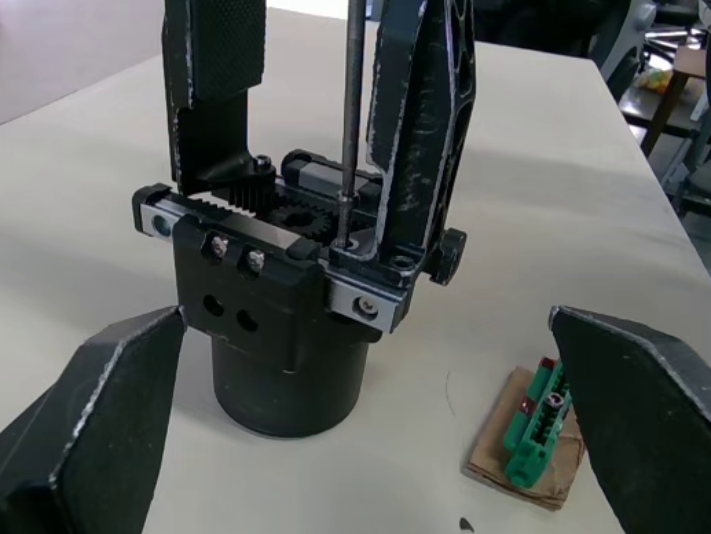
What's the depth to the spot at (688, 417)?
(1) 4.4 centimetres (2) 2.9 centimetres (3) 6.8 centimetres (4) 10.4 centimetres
3

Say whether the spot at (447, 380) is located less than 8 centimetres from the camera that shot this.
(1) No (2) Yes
1

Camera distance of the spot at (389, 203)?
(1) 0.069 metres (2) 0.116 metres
2

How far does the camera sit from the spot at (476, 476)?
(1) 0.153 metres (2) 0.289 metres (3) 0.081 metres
1

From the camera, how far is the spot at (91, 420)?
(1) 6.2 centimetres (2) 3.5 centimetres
1

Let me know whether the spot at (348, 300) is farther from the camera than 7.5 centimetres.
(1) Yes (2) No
1

